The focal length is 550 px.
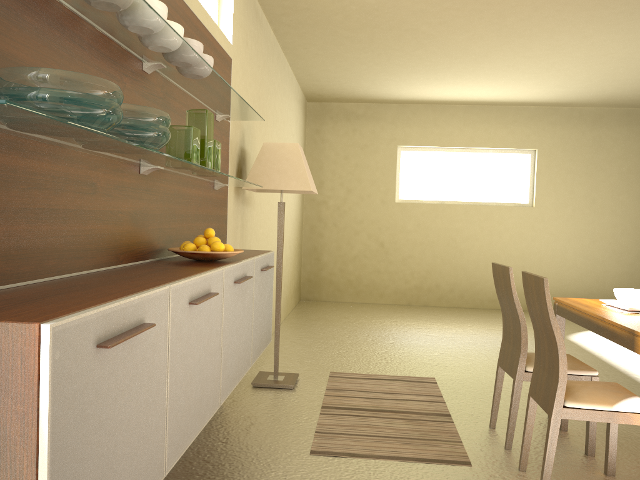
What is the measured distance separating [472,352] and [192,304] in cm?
417

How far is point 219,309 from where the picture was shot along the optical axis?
2.16 meters

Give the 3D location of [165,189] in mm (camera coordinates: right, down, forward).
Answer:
(-693, -229, 2493)

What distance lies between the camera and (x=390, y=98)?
7874 millimetres

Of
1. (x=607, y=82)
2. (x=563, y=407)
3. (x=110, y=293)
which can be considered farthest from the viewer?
(x=607, y=82)

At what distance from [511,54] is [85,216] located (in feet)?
16.6

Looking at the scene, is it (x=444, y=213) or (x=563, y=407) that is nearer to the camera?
(x=563, y=407)

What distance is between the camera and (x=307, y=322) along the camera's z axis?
6640 millimetres

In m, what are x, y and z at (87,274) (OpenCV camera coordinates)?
(-0.75, 0.11, 1.78)

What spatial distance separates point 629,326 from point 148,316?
2.23 meters

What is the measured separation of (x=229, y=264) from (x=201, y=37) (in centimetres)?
132

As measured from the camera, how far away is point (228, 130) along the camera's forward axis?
3560 mm

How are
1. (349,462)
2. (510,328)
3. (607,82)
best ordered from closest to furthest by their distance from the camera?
(349,462) < (510,328) < (607,82)

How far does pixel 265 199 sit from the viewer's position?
17.1ft

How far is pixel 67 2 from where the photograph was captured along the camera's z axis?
62.3 inches

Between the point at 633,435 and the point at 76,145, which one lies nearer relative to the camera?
the point at 76,145

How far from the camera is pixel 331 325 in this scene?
6.53 meters

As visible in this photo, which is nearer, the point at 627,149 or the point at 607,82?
the point at 607,82

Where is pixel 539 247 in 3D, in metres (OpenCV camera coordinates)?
(3.21, 0.11, 8.12)

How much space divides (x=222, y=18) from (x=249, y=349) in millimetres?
2269

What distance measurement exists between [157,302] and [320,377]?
3.02 metres

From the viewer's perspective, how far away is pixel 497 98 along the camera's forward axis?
7641mm

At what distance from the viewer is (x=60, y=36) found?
1.61 meters
